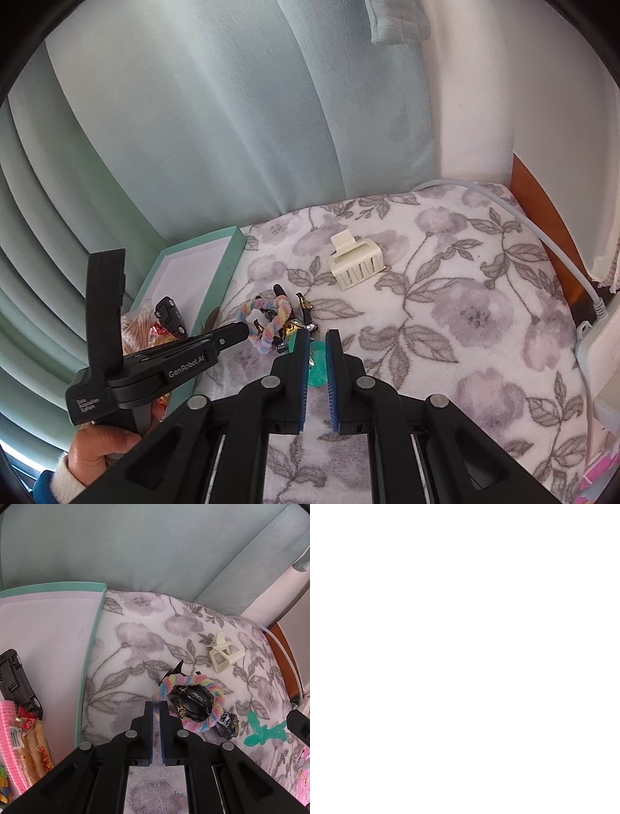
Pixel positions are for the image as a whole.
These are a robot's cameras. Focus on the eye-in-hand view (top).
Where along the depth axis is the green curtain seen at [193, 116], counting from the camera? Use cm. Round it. 22 cm
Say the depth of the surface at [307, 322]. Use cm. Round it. 22 cm
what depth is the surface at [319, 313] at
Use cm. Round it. 23 cm
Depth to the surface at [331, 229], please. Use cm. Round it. 30 cm
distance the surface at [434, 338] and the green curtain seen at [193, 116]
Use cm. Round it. 36 cm
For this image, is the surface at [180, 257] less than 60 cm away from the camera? yes
